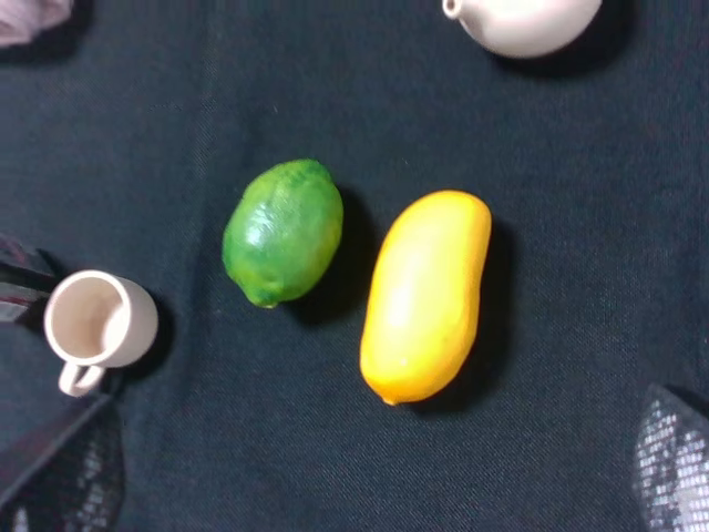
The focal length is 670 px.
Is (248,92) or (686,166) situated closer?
(686,166)

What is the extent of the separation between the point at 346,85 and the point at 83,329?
8.88 inches

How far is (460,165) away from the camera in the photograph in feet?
1.350

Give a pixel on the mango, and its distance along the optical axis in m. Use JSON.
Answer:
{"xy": [427, 295], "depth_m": 0.345}

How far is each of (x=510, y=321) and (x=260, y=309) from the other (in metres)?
0.150

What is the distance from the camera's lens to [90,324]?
42.9cm

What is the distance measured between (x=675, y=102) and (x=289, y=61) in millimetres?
237

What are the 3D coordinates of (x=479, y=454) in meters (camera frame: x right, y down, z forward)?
(0.068, 0.105, 0.379)

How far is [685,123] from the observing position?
392 millimetres

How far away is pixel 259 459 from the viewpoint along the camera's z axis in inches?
15.74

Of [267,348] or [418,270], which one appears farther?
[267,348]

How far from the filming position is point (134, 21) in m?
0.469

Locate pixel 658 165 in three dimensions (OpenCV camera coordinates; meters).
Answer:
(0.173, -0.058, 0.391)

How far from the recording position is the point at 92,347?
423 millimetres

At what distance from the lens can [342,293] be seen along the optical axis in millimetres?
410

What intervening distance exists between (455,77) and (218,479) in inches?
11.16

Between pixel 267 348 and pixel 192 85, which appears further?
pixel 192 85

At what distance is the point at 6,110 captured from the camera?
0.476 metres
